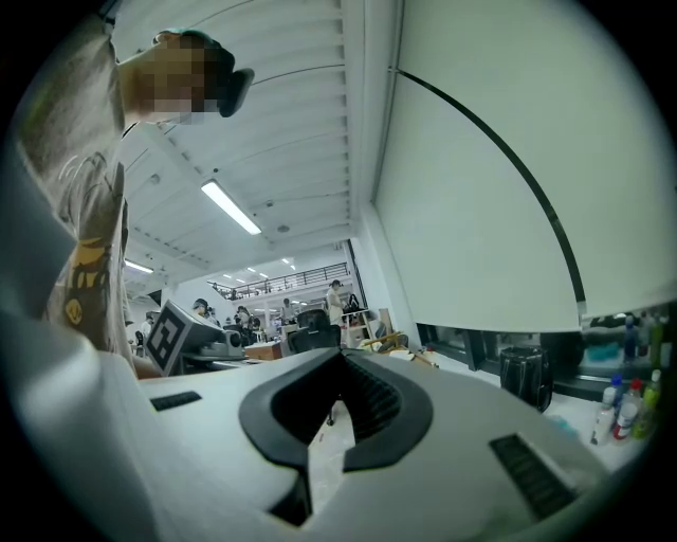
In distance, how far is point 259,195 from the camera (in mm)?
2069

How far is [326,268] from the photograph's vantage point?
512.8cm

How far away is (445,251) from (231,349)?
1.213 m

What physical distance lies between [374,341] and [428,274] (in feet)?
2.447

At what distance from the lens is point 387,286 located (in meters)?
1.992

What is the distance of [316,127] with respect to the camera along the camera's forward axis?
137.3 centimetres

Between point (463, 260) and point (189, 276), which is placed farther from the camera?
point (189, 276)

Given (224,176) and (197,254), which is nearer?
(224,176)

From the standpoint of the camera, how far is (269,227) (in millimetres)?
2865

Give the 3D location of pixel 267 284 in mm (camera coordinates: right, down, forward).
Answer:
(-2312, 523, 4898)

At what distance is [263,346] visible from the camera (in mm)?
2606

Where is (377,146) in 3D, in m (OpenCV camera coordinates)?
(0.412, -1.296, 1.437)

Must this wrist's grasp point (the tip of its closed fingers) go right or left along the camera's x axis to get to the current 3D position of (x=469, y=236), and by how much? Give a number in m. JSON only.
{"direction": "right", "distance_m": 0.731}

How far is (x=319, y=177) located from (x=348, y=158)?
1.569 feet

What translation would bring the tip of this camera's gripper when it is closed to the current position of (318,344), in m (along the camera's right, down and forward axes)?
(-0.183, 0.688, 1.346)

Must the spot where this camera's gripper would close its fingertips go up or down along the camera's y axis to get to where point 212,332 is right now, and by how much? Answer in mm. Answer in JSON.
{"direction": "down", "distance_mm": 20}

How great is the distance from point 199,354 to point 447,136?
120.0 cm

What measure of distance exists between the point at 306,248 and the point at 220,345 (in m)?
3.420

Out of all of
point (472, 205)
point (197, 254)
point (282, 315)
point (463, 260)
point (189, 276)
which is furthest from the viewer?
point (282, 315)

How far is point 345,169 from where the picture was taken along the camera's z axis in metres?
2.030

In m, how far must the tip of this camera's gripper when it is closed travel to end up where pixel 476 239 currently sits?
0.956

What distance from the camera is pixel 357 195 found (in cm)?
224.1

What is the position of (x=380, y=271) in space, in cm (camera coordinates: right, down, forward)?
(57.1, 4.7, 213.8)

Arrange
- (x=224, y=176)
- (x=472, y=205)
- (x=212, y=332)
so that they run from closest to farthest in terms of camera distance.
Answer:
1. (x=212, y=332)
2. (x=472, y=205)
3. (x=224, y=176)

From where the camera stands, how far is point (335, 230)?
135.87 inches

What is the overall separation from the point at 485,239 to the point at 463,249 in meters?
0.177

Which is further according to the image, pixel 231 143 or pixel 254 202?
pixel 254 202
